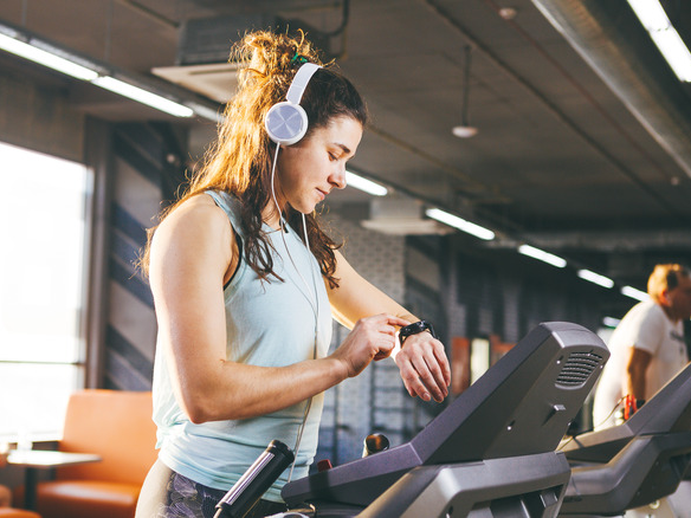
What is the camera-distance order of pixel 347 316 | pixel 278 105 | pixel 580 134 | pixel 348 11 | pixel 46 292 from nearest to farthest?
pixel 278 105, pixel 347 316, pixel 348 11, pixel 46 292, pixel 580 134

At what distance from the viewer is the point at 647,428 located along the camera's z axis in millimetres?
2259

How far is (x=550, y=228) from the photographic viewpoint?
1588 centimetres

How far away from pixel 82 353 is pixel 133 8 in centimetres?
330

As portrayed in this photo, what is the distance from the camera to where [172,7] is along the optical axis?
6.19 metres

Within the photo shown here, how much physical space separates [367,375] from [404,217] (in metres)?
3.43

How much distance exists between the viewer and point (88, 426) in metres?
6.86

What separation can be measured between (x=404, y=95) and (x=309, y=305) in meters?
7.05

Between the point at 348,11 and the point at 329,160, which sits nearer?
the point at 329,160

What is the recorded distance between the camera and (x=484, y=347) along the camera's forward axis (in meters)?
15.9

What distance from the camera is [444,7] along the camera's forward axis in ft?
19.9

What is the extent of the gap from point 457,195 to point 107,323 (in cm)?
605

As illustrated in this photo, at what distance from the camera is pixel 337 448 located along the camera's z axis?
513 inches

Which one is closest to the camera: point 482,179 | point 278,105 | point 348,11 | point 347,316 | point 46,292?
point 278,105

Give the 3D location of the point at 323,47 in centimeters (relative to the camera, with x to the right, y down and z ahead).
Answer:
(-13, -122, 530)

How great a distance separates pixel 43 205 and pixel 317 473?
7153 mm

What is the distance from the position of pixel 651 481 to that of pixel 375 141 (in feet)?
26.0

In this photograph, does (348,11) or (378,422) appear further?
(378,422)

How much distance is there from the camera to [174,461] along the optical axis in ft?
3.84

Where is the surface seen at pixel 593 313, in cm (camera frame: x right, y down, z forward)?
(610, 136, 2262)

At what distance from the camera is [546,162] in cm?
1075

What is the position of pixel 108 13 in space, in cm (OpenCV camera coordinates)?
(-164, -170, 629)
